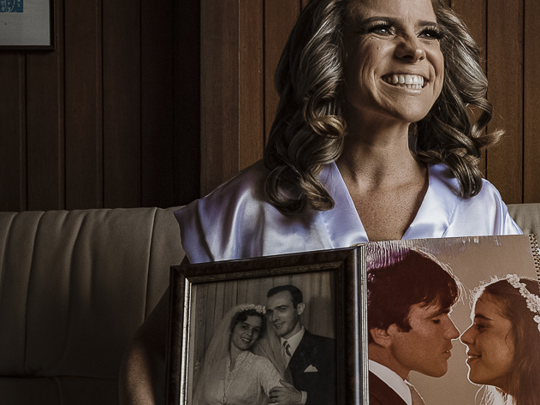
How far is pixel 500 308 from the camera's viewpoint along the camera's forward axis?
1147 mm

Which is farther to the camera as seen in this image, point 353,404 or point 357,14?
point 357,14

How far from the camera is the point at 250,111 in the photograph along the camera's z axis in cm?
229

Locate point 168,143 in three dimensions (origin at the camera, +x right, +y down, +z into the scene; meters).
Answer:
(-0.36, -0.21, 2.42)

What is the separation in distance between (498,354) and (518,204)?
974 millimetres

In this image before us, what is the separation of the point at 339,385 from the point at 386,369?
0.31 feet

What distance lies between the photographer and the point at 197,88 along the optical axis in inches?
92.6

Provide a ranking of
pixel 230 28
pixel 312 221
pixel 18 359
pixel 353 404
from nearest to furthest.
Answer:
pixel 353 404 → pixel 312 221 → pixel 18 359 → pixel 230 28

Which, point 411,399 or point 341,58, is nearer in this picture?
point 411,399

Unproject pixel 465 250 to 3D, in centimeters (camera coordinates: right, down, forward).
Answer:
(36, 9, 119)

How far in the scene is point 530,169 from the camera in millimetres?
2230

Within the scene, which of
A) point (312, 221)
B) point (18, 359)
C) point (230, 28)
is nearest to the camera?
point (312, 221)

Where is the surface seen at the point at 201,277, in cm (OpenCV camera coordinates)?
(-12, 14, 122)

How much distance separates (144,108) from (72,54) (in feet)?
1.02

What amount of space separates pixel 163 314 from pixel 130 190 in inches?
45.9

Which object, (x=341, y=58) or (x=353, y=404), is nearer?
(x=353, y=404)

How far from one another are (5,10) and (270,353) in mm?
1820

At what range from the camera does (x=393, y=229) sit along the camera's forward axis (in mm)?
1305

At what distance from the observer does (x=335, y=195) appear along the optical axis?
4.25 ft

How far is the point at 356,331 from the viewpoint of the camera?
3.63 ft

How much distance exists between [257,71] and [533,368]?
1.48 metres

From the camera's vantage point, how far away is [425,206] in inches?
51.0

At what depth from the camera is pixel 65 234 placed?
1920mm
